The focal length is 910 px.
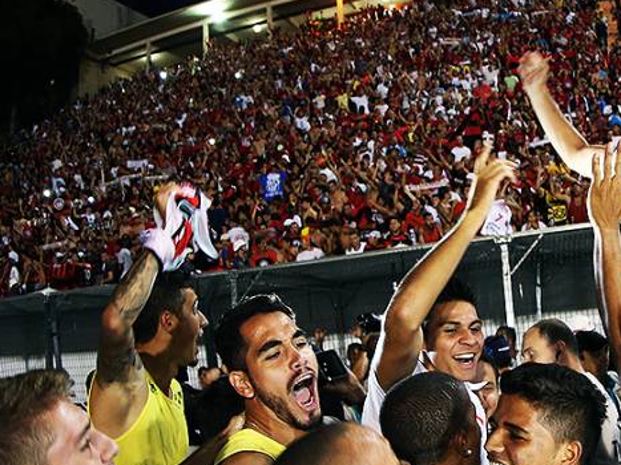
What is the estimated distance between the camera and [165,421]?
4017 mm

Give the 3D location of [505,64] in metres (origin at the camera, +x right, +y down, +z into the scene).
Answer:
(4.71, -4.05, 22.17)

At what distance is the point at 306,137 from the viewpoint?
21.0 m

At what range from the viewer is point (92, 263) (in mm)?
16536

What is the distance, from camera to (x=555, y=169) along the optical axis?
1355 cm

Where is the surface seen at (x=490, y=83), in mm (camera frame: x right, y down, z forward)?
(4121, -3431, 21094)

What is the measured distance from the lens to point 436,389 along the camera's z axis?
2862 mm

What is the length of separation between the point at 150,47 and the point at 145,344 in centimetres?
3658

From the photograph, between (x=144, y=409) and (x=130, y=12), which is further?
(x=130, y=12)

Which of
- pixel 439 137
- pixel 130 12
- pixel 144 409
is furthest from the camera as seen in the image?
pixel 130 12

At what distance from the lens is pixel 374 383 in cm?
340

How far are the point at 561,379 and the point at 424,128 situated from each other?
1651 cm

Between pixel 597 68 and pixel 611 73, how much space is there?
0.56m

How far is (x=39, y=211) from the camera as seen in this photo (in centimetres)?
2342

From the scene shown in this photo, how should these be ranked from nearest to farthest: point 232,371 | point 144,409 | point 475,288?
point 232,371, point 144,409, point 475,288

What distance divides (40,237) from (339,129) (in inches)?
286

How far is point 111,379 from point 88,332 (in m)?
9.41

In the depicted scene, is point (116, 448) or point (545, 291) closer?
point (116, 448)

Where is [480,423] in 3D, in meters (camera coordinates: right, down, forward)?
(0.62, 0.70, 3.33)

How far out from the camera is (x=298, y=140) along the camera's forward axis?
2058cm

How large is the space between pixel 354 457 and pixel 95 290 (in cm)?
866

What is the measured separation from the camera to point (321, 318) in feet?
43.7

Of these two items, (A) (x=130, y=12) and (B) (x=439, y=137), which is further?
(A) (x=130, y=12)
